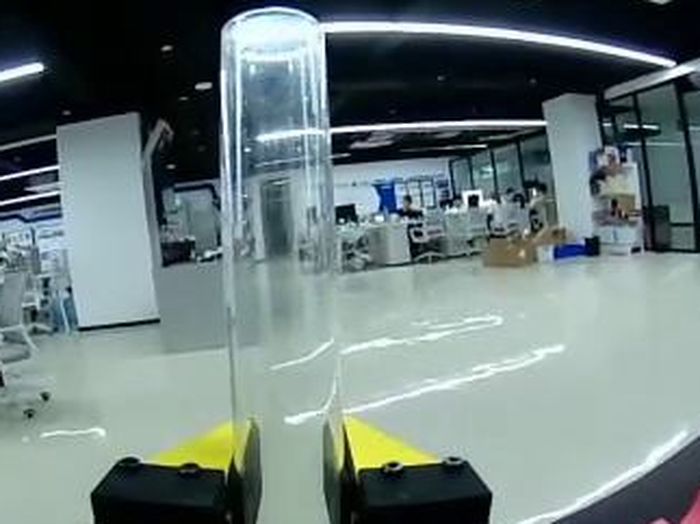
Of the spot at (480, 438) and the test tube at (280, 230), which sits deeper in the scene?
the spot at (480, 438)

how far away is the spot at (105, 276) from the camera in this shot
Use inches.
171.9 in

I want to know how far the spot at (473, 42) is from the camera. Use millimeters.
4317 mm

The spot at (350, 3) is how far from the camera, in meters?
3.428 m

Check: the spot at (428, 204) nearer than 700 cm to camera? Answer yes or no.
yes

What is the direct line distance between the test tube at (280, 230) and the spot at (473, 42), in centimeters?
500.2 cm

